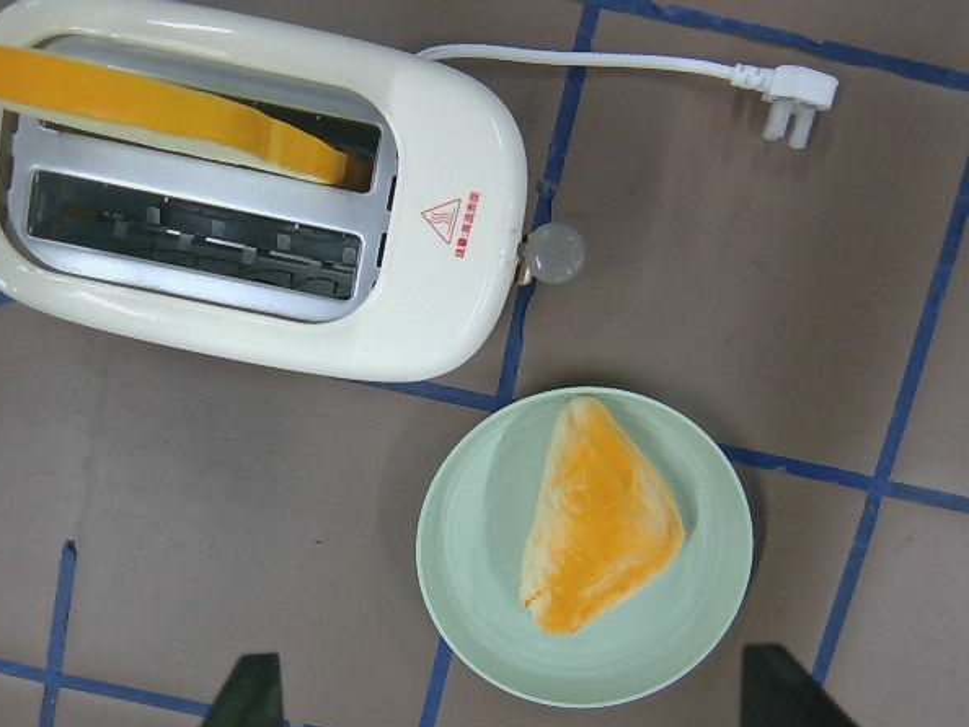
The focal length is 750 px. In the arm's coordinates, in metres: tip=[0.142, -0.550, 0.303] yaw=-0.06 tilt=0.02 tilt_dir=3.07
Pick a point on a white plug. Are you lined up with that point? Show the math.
White plug: at (800, 90)
Where the gripper would land: (483, 443)
Gap right in the picture ≈ 0.174 m
Gap up in the picture ≈ 0.195 m
Picture right, in the arm's axes = (cos(yaw), sin(yaw)) = (cos(-0.06), sin(-0.06)) = (0.998, -0.060)
Picture up, in the arm's axes = (-sin(yaw), cos(yaw)) = (0.060, 0.998)
Move = gap right * picture right + gap up * picture up = 0.174 * (0.998, -0.060) + 0.195 * (0.060, 0.998) = (0.185, 0.184) m
Goal = tip + move = (0.142, -0.550) + (0.185, 0.184) = (0.327, -0.366) m
Length of the move = sqrt(0.185^2 + 0.184^2) = 0.261 m
Lined up (within 0.02 m)? 0.261 >= 0.02, so no
